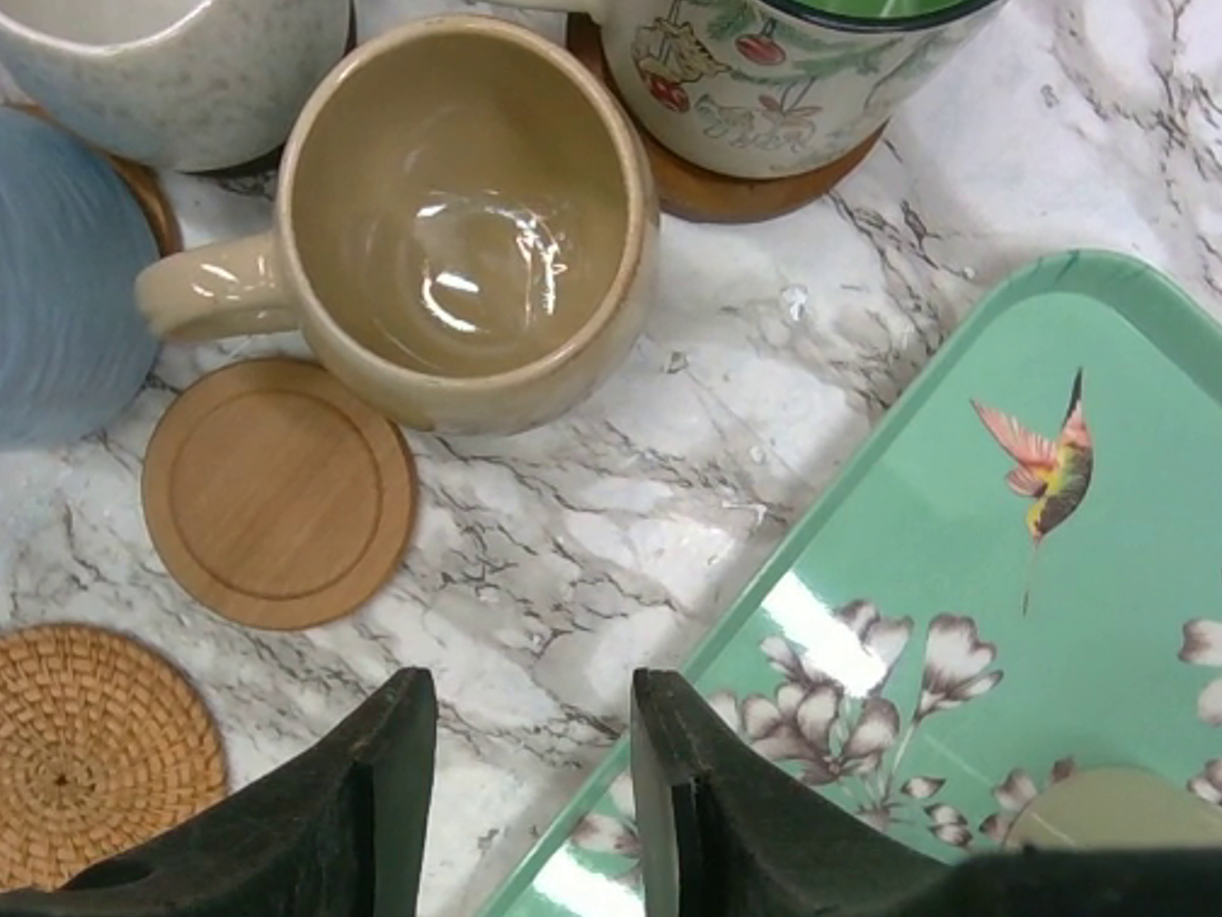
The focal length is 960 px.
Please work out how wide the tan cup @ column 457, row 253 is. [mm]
92 mm

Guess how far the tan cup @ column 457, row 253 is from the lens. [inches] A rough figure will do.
12 in

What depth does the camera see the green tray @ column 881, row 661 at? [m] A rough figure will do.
0.33 m

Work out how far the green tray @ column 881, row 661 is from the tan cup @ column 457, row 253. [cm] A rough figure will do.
20 cm

